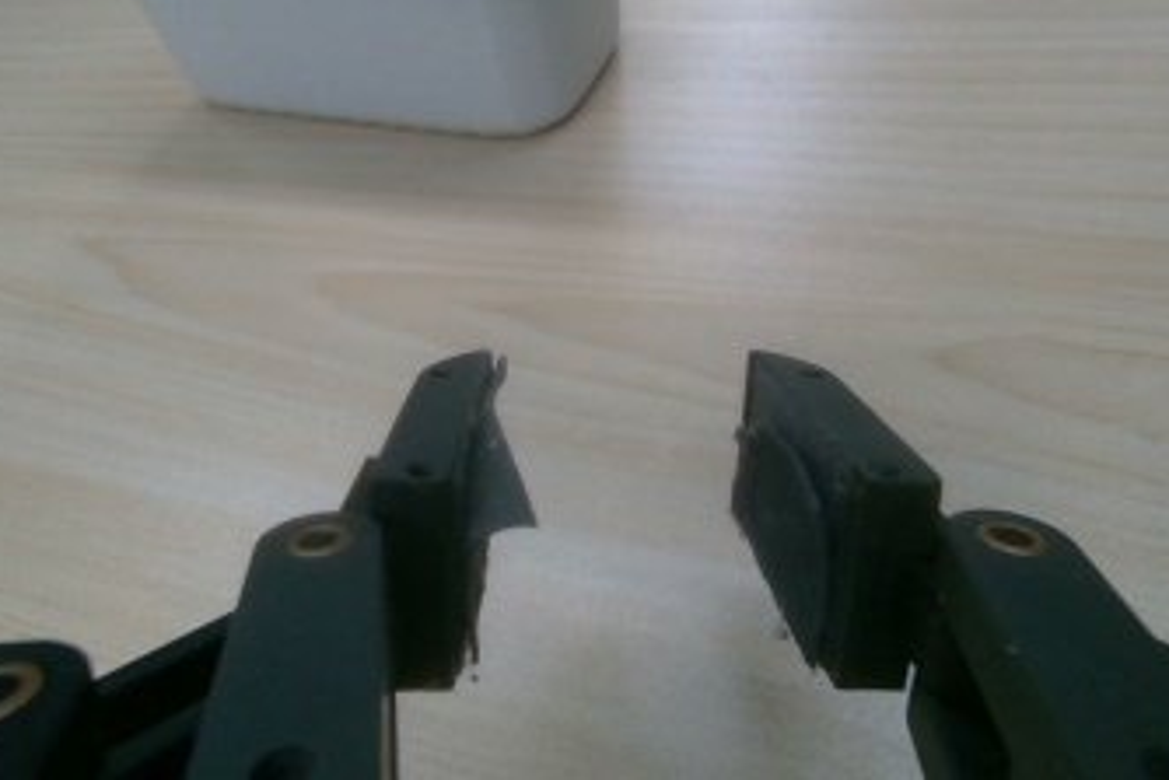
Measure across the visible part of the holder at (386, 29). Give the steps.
Real size ≈ 14.1 cm
Edges: (166, 38), (614, 38)
Size in pixels = 614 − 166 = 448 px
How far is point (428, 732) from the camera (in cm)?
13.0
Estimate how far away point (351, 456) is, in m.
0.166
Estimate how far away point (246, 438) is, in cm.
17.4
